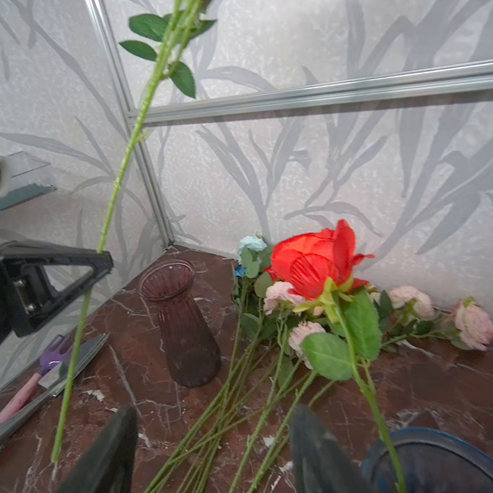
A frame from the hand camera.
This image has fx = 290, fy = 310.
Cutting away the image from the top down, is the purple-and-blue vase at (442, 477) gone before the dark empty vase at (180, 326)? no
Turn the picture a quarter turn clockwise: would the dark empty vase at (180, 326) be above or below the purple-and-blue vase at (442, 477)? above
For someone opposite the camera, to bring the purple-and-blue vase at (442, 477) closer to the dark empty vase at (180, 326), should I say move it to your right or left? right
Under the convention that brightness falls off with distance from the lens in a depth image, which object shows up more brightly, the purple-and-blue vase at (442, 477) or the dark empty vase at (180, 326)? the purple-and-blue vase
